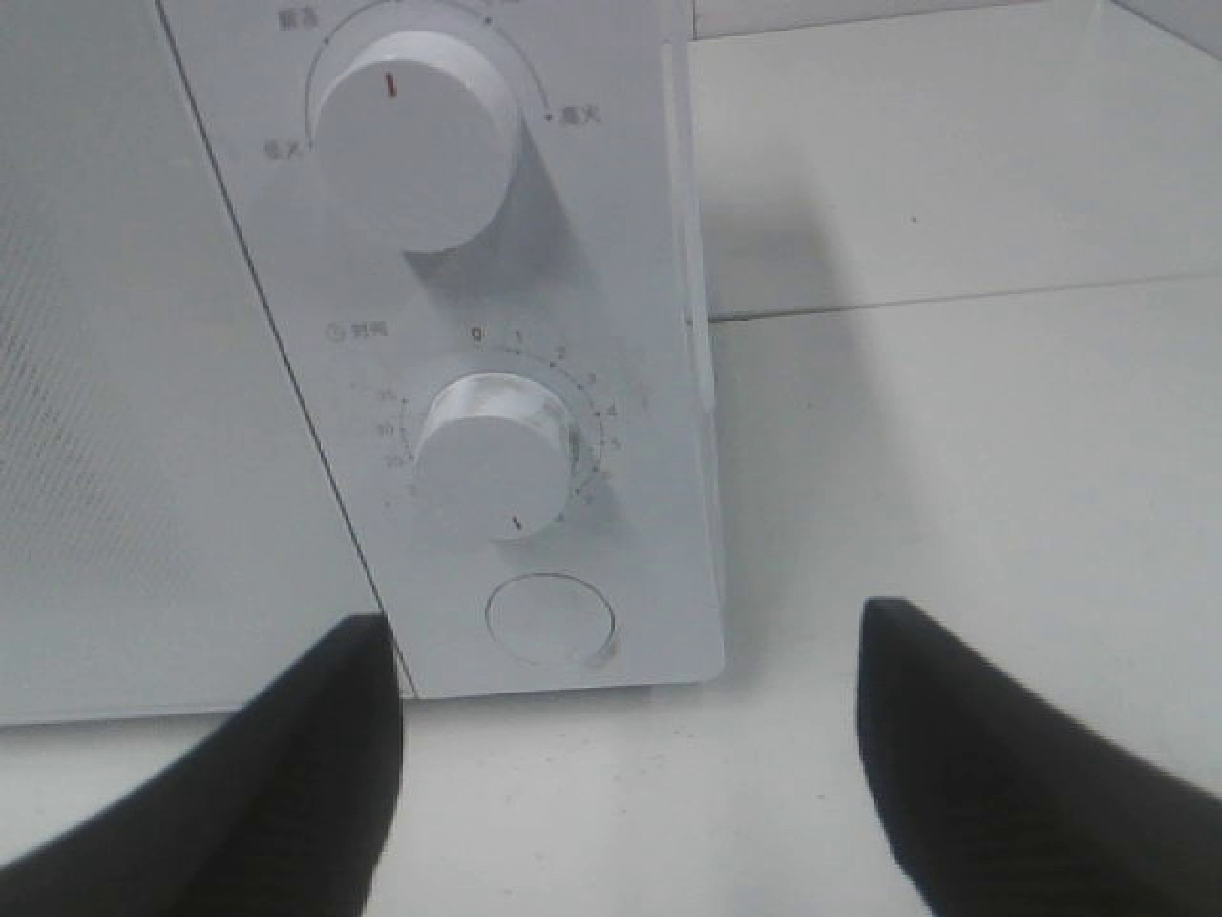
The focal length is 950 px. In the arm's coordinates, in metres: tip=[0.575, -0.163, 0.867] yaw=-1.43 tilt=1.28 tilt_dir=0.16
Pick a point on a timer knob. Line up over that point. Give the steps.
Timer knob: pixel (493, 453)
Going straight down, the gripper lands: below the image
Offset right in the image ≈ -0.027 m
Offset up in the image ≈ 0.087 m
Image right, in the arm's axes = (cos(yaw), sin(yaw)) = (cos(-1.43), sin(-1.43)) = (0.140, -0.990)
Image up, in the arm's axes = (-sin(yaw), cos(yaw)) = (0.990, 0.140)
Move = offset right · image right + offset up · image up = -0.027 · (0.140, -0.990) + 0.087 · (0.990, 0.140) = (0.082, 0.039) m
Goal = tip + move = (0.575, -0.163) + (0.082, 0.039) = (0.657, -0.124) m
Distance to move = √(0.082² + 0.039²) = 0.091 m
Lined up already (within 0.02 m)? 0.091 ≥ 0.02, so no
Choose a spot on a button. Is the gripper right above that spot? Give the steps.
Button: pixel (552, 623)
Going straight down, the gripper lands: below the image
Offset right in the image ≈ -0.021 m
Offset up in the image ≈ 0.094 m
Image right, in the arm's axes = (cos(yaw), sin(yaw)) = (cos(-1.43), sin(-1.43)) = (0.140, -0.990)
Image up, in the arm's axes = (-sin(yaw), cos(yaw)) = (0.990, 0.140)
Move = offset right · image right + offset up · image up = -0.021 · (0.140, -0.990) + 0.094 · (0.990, 0.140) = (0.090, 0.034) m
Goal = tip + move = (0.575, -0.163) + (0.090, 0.034) = (0.665, -0.129) m
Distance to move = √(0.090² + 0.034²) = 0.096 m
Lined up (within 0.02 m)? 0.096 ≥ 0.02, so no
